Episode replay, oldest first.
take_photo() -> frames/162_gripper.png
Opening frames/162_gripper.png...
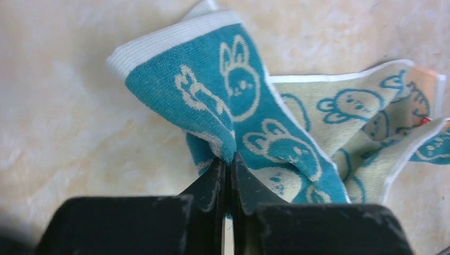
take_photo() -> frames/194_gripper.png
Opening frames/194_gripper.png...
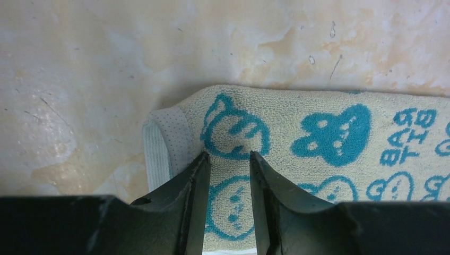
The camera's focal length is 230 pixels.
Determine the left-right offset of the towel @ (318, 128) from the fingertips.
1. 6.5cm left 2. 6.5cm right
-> 2
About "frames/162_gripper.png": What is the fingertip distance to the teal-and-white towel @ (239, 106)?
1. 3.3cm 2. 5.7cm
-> 2
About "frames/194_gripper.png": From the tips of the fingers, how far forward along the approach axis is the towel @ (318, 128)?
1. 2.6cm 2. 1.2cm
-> 1
